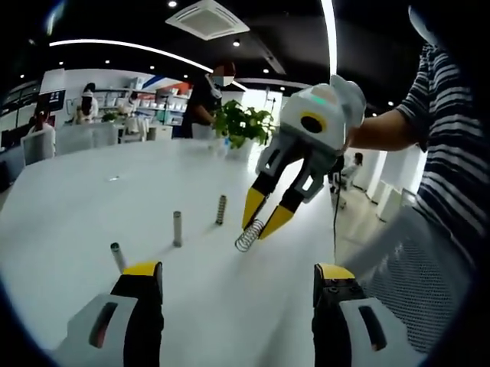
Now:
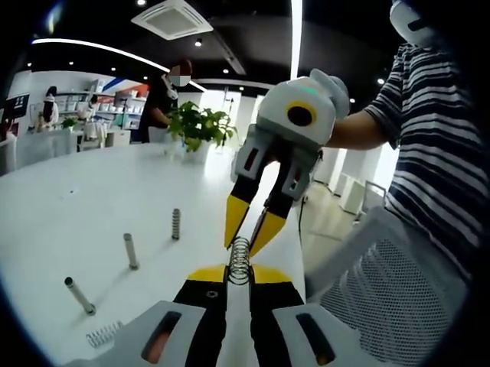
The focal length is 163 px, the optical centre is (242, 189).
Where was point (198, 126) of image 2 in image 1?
[242, 124]
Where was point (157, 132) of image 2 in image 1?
[200, 129]
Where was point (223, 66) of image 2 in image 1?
[263, 66]
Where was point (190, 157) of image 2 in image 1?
[233, 153]
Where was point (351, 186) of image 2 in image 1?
[389, 194]
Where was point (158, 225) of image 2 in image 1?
[203, 211]
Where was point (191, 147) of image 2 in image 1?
[234, 144]
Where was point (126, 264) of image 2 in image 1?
[170, 241]
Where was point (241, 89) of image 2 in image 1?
[282, 89]
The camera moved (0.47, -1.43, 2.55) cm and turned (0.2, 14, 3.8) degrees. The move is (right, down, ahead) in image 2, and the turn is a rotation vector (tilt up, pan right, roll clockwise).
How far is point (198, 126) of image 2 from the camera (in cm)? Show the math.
Match in image 1: (242, 124)
Lens distortion: too large to triangulate
Depth by eye ≈ 77.3 cm
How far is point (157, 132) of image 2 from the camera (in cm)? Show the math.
Match in image 1: (200, 129)
Lens distortion: too large to triangulate
Depth by eye ≈ 121.7 cm
